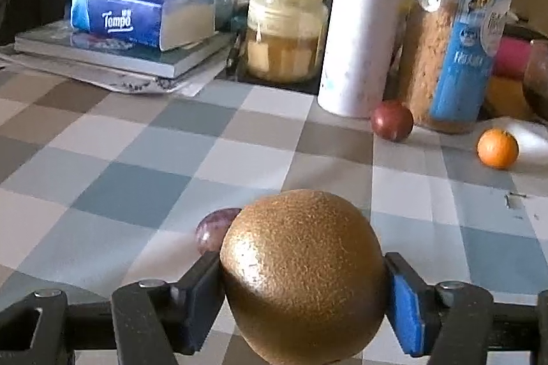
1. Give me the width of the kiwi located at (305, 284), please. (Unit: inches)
1.8in
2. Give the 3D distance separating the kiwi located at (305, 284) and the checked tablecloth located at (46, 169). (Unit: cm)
26.6cm
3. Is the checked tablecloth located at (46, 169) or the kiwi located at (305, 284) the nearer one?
The kiwi
